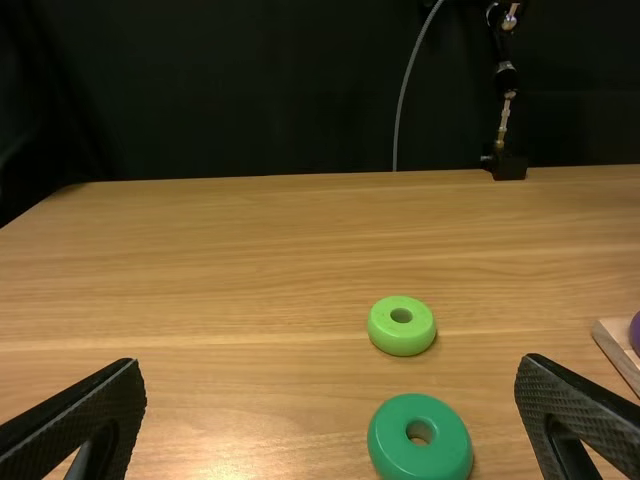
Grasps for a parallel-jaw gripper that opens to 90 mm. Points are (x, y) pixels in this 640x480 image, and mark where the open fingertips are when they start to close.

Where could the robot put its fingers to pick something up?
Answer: [[355, 325], [448, 337]]

